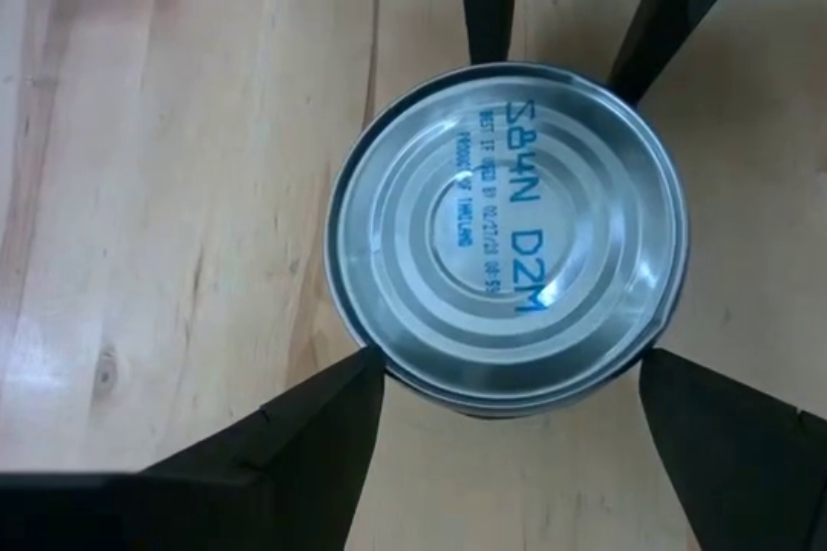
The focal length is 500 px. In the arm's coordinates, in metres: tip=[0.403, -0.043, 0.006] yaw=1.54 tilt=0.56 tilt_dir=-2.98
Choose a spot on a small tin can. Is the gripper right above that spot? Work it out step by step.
Small tin can: pixel (509, 238)
Where the gripper would land: (515, 366)
Gap right in the picture ≈ 0.000 m
Gap up in the picture ≈ 0.024 m
Picture right, in the arm's axes = (cos(yaw), sin(yaw)) = (cos(1.54), sin(1.54)) = (0.031, 1.000)
Picture up, in the arm's axes = (-sin(yaw), cos(yaw)) = (-1.000, 0.031)
Move = gap right × picture right + gap up × picture up = 0.000 × (0.031, 1.000) + 0.024 × (-1.000, 0.031) = (-0.024, 0.001) m
Goal = tip + move = (0.403, -0.043) + (-0.024, 0.001) = (0.379, -0.042) m
Distance to move = √((-0.024)² + 0.001²) = 0.024 m
Lined up (within 0.02 m)? 0.024 ≥ 0.02, so no
